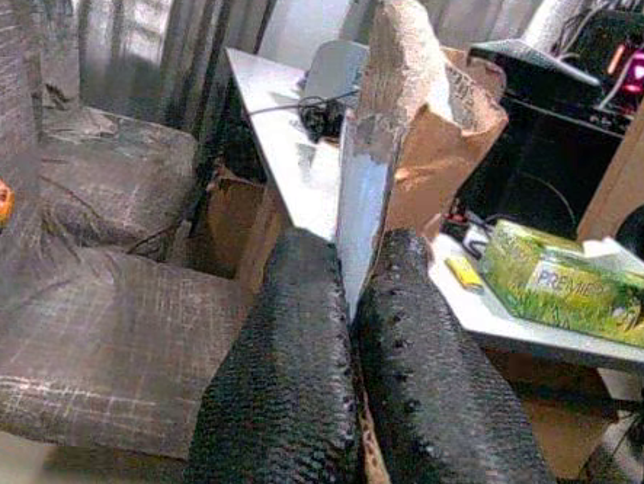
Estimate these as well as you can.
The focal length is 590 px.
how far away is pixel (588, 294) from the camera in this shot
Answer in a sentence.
Pixel (588, 294) sits 66cm from the camera.

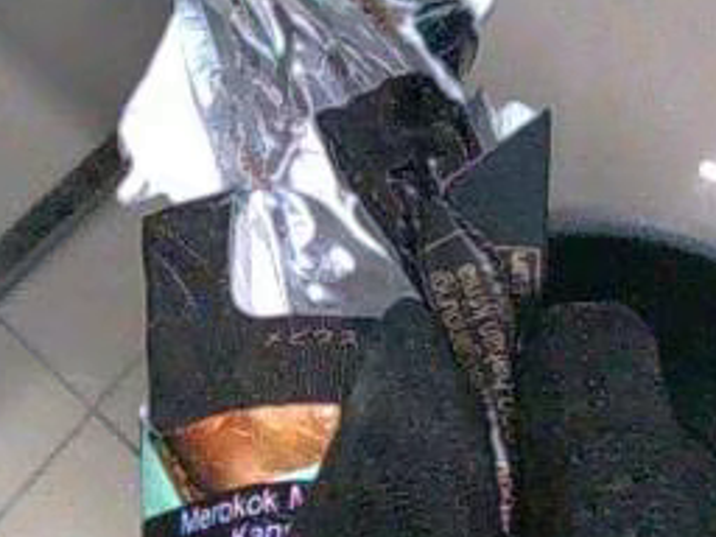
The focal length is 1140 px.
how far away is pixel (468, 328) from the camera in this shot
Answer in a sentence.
Pixel (468, 328) sits 10cm from the camera.

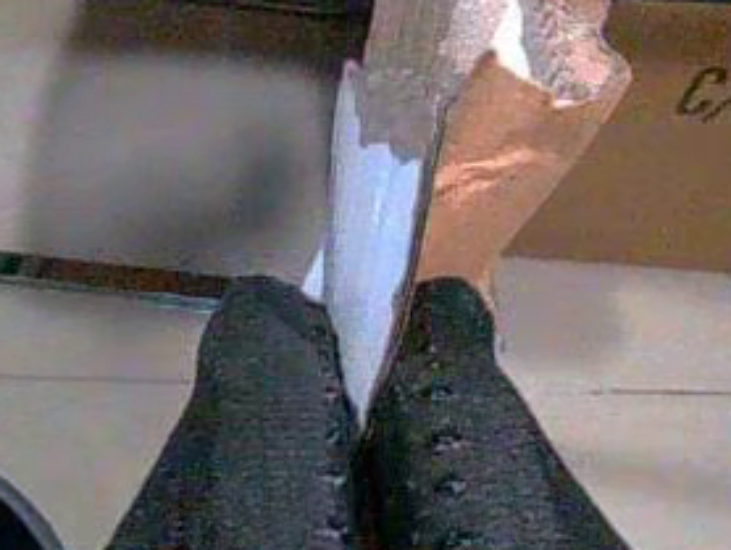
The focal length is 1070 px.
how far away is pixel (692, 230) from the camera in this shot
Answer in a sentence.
Pixel (692, 230) sits 98cm from the camera.

